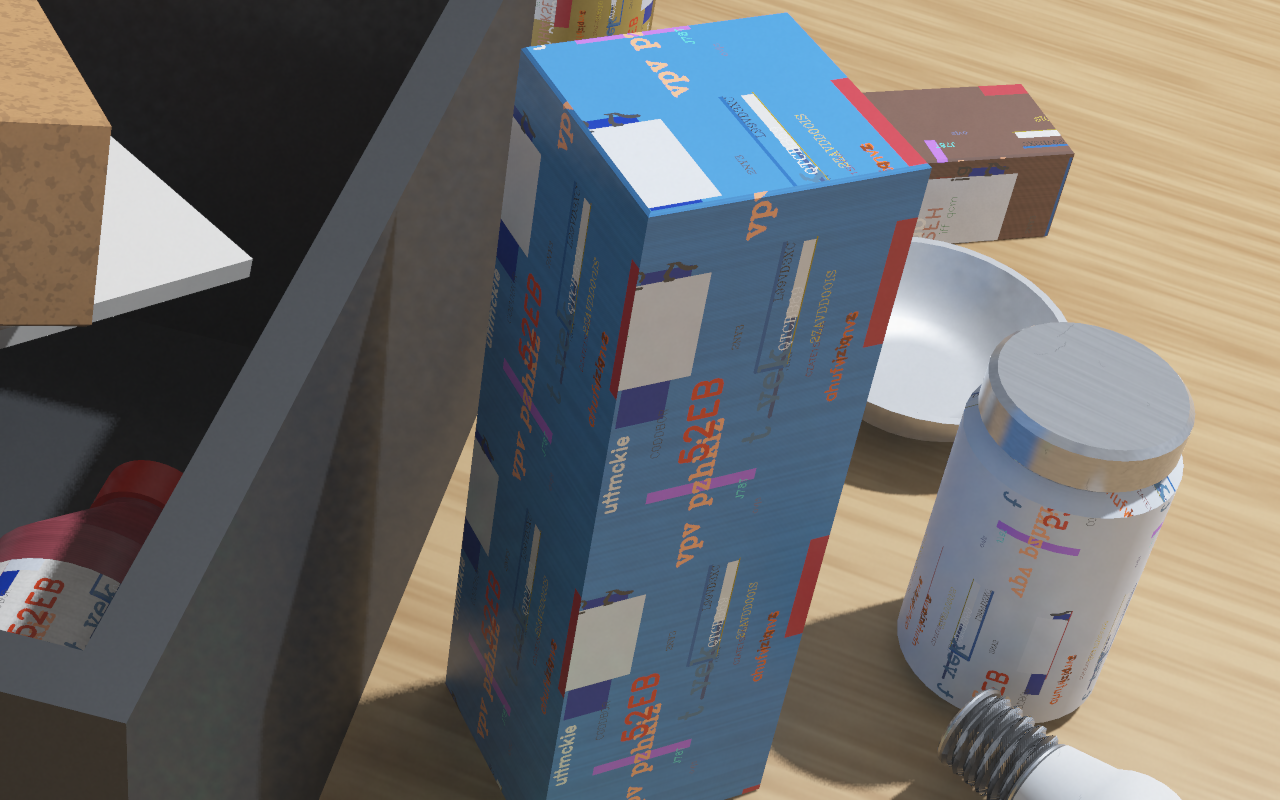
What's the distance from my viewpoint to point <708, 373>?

about 452 millimeters

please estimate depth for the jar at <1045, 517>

about 548 millimeters

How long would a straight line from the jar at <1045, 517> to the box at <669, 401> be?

about 141 millimeters

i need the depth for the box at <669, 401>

about 452 millimeters

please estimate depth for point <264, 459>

about 401 millimeters

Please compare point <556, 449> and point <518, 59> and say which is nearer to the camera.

point <556, 449>

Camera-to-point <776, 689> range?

about 546 millimeters

